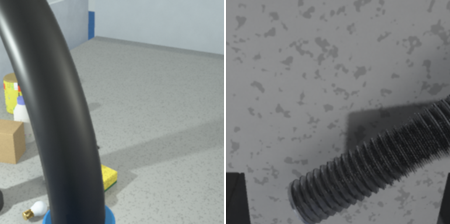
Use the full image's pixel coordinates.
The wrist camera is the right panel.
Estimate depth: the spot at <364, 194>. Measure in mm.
The camera sees the spot at <364, 194> at a depth of 113 millimeters.
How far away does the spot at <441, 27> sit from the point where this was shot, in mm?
In camera coordinates, the spot at <441, 27> has a depth of 115 millimeters.
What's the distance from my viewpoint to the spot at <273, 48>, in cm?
From the lens, the spot at <273, 48> is about 11.3 centimeters away.
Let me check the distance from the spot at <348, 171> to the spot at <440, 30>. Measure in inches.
The 3D distance between the spot at <348, 171> and the spot at <440, 30> comes to 2.4 inches.
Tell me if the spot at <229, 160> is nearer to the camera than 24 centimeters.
Yes.
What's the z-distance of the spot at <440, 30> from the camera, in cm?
Along the camera's viewing axis, the spot at <440, 30> is 11.5 centimeters out.
